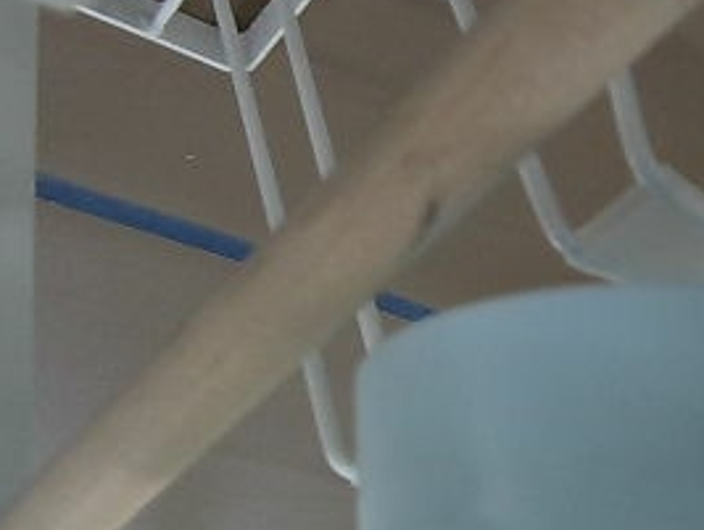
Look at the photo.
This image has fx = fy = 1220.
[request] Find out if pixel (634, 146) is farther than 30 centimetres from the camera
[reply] Nope
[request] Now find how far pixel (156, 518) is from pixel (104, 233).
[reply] Around 19.5 centimetres
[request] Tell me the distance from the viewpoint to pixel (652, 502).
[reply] Around 10.0 centimetres
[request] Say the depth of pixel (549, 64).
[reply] Around 11.3 centimetres
